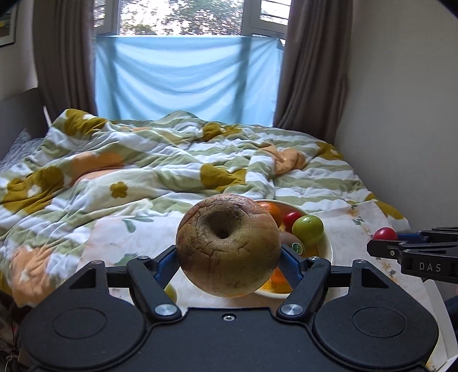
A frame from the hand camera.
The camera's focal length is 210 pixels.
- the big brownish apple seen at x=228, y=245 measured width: 6 centimeters
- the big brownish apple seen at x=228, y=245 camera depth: 12 centimeters
